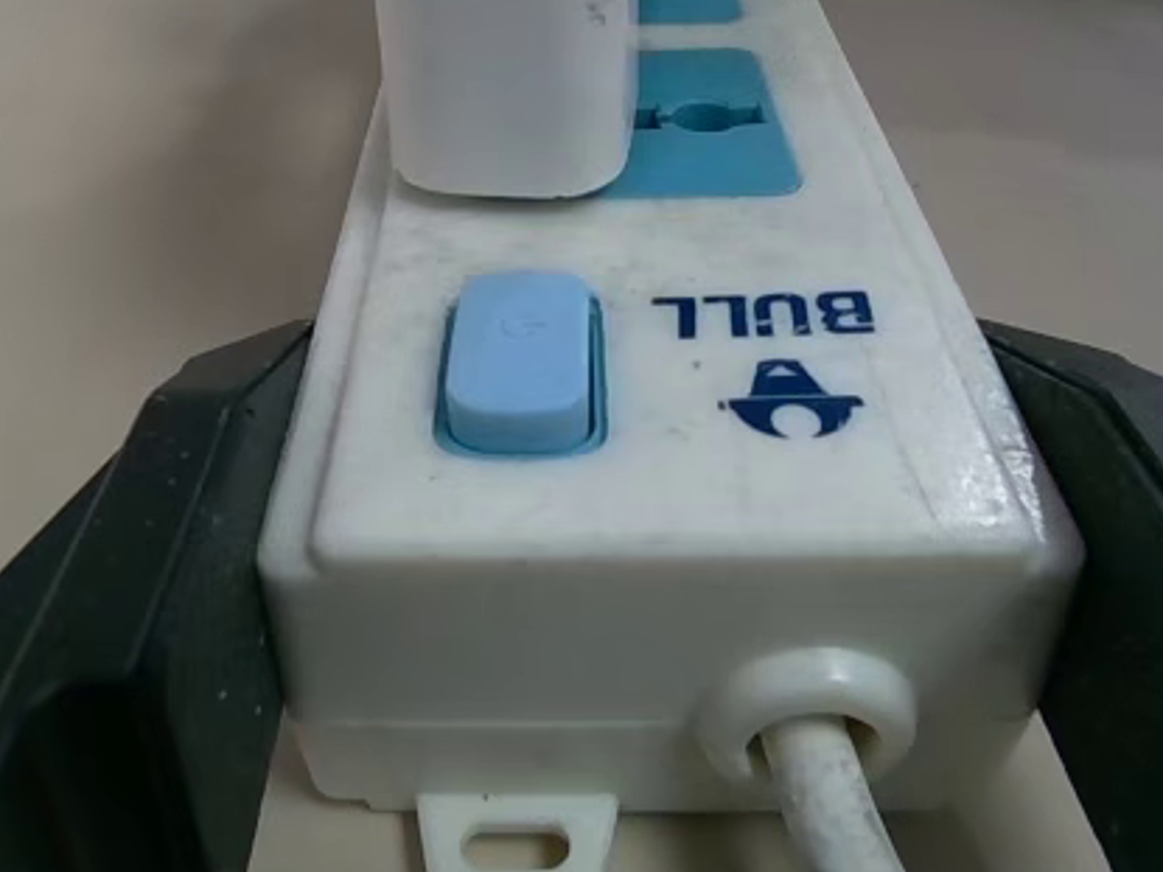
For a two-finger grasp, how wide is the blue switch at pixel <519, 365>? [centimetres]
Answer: Approximately 1.2 centimetres.
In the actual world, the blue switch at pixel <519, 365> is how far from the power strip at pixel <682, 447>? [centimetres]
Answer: Approximately 1.4 centimetres.
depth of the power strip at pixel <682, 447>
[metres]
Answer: 0.082 metres or so.
